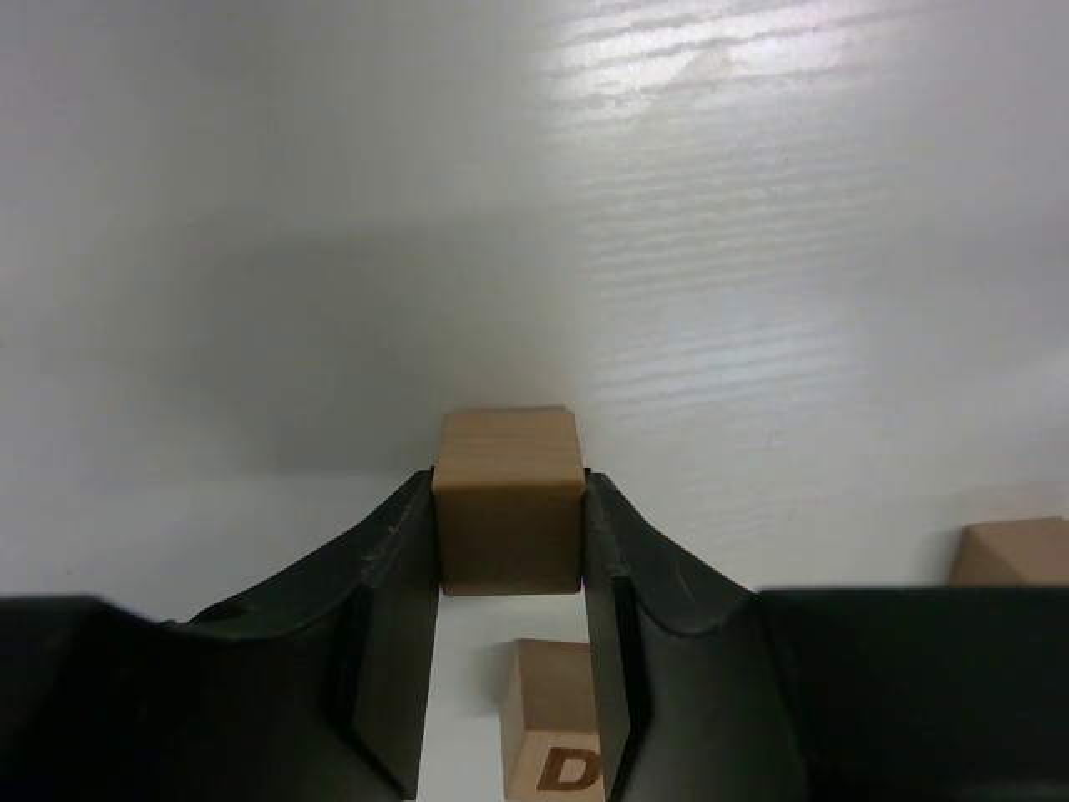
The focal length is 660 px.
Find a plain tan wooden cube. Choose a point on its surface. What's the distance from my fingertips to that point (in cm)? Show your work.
Where the fingertips would meet: at (511, 483), depth ≈ 14.9 cm
Plain tan wooden cube: at (510, 527), depth ≈ 12.7 cm
Forward = object depth − fingertip depth = 12.7 − 14.9 = -2.2 cm
Right of the fingertips ≈ 0.1 cm
Down from the fingertips ≈ 0.6 cm
Straight-line distance = √(forward² + right² + down²) = √((-2.2)² + 0.1² + 0.6²) = 2.3 cm
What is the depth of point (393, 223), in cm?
12.9
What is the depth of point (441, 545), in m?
0.13
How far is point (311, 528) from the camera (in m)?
0.16
